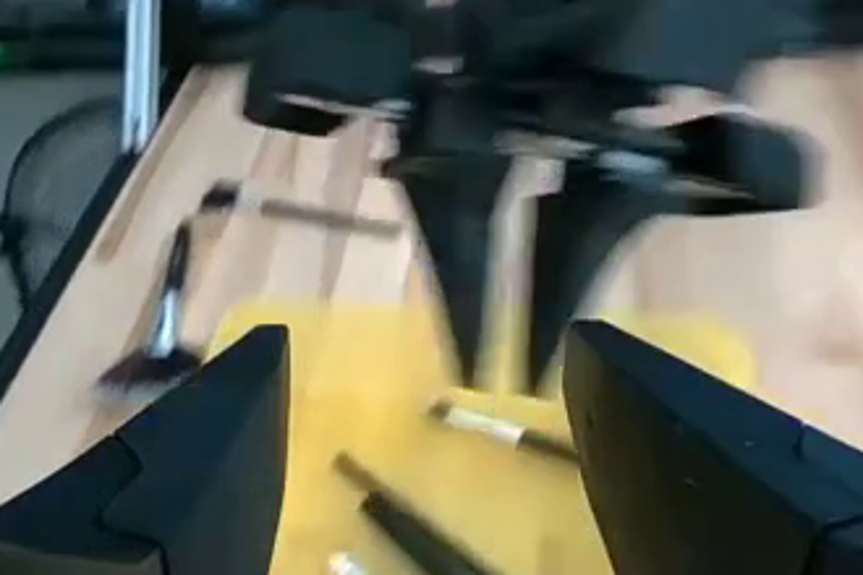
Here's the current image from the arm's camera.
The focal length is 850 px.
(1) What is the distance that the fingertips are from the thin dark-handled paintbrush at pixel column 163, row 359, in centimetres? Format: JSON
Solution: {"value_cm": 42.1}
